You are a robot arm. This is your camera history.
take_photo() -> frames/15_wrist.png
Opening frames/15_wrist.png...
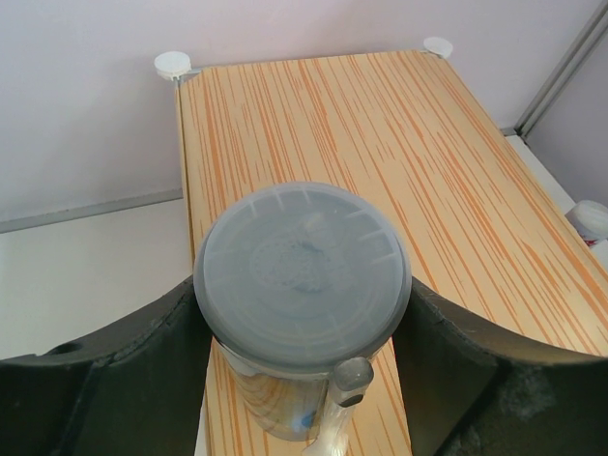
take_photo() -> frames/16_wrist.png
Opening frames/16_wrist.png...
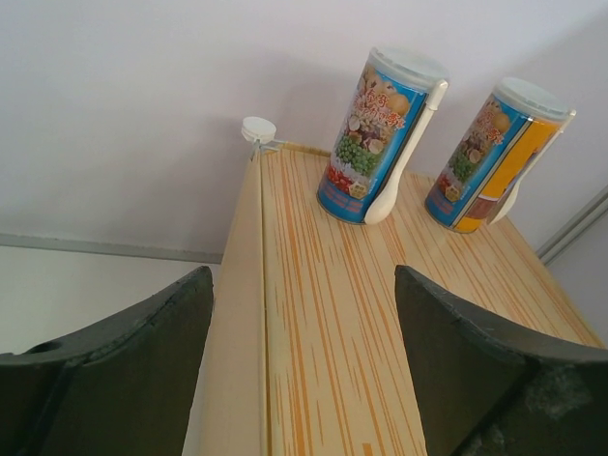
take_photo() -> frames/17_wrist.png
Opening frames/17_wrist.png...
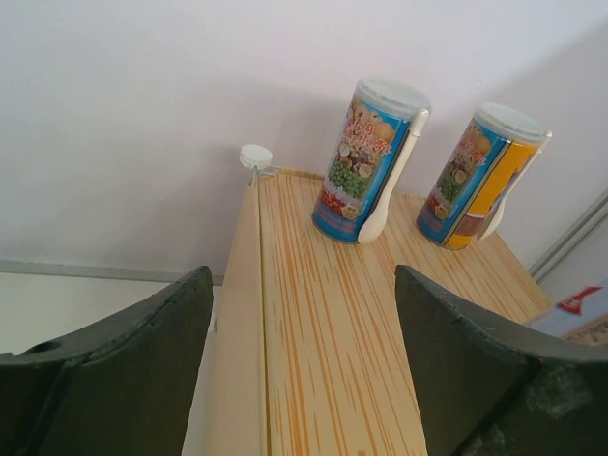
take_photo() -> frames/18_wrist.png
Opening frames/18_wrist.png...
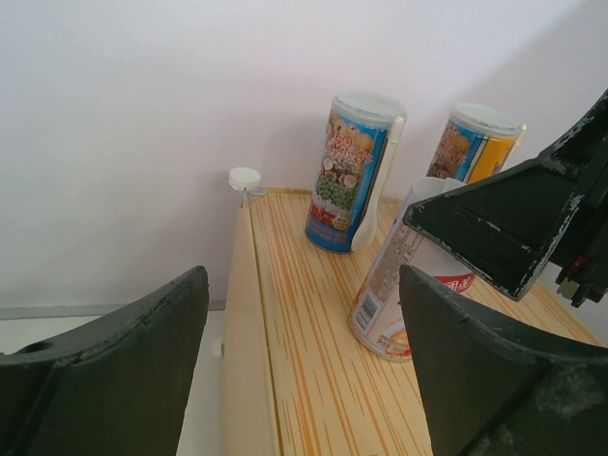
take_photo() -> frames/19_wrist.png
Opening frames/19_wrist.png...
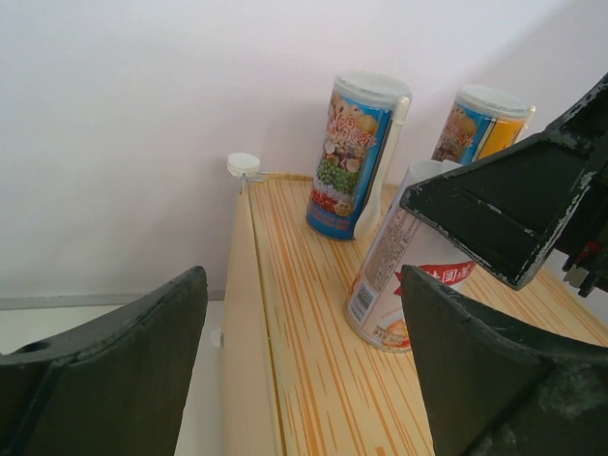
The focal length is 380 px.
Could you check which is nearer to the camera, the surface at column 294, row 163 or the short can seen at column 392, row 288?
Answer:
the short can seen at column 392, row 288
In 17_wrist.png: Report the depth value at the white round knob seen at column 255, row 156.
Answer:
16.1 in
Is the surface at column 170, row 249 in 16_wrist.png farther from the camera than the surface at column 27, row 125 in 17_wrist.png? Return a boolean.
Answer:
true
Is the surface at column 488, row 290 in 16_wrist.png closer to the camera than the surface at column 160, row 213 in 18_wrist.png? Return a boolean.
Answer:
true
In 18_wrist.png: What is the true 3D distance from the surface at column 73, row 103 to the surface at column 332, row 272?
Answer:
14.3 in
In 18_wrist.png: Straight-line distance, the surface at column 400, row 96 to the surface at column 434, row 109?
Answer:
2.6 in
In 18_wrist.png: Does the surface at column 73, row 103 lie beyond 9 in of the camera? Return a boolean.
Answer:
true
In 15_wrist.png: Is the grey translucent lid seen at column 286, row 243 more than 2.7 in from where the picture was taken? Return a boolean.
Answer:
true
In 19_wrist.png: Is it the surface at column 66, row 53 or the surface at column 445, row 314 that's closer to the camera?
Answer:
the surface at column 445, row 314
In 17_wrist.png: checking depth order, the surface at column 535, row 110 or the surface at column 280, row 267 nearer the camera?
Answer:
the surface at column 280, row 267
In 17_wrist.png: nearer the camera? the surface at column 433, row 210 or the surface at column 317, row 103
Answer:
the surface at column 433, row 210
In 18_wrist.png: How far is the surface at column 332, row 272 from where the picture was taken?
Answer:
13.7 in
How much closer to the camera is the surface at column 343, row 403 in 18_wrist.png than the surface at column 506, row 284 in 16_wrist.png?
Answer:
4.4 in
